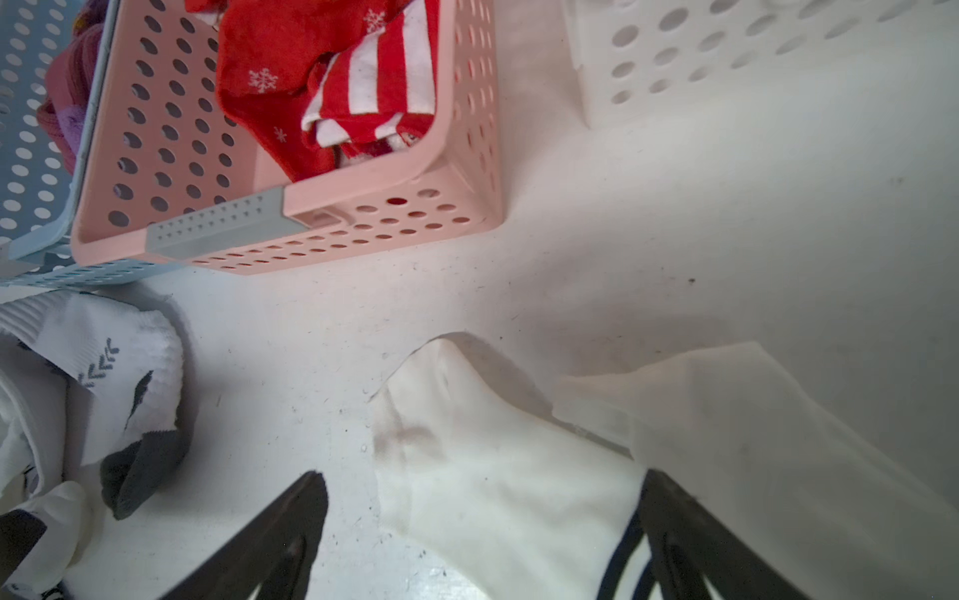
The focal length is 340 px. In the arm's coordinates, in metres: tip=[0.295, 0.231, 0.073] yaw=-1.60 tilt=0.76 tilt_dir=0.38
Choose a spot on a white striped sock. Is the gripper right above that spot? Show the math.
White striped sock: pixel (493, 483)
Going straight down, the gripper lands at: (533, 446)
Gap right in the image ≈ -0.019 m
Gap up in the image ≈ -0.018 m
Image right, in the arm's axes = (cos(yaw), sin(yaw)) = (cos(-1.60), sin(-1.60)) = (-0.029, -1.000)
Image up, in the arm's axes = (-sin(yaw), cos(yaw)) = (1.000, -0.029)
Move = gap right * image right + gap up * image up = -0.019 * (-0.029, -1.000) + (-0.018) * (1.000, -0.029) = (-0.017, 0.020) m
Goal = tip + move = (0.295, 0.231) + (-0.017, 0.020) = (0.278, 0.251) m
Distance to move = sqrt((-0.017)^2 + 0.020^2) = 0.026 m
Lined up (within 0.02 m)? 0.026 >= 0.02, so no
